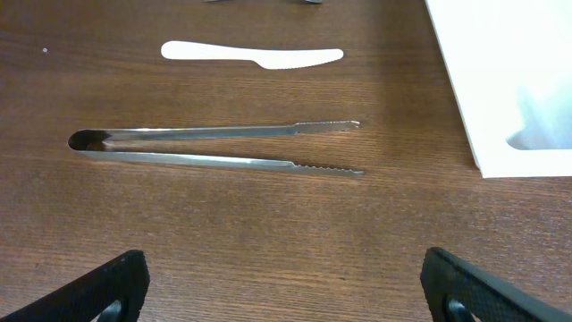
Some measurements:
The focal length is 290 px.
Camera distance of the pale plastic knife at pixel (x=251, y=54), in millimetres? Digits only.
273
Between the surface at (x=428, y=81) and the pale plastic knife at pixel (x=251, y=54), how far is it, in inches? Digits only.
6.2
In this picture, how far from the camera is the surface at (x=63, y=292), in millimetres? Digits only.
66
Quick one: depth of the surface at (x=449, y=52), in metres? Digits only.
0.190
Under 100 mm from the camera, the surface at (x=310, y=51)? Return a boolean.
false
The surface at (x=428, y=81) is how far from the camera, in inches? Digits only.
9.4
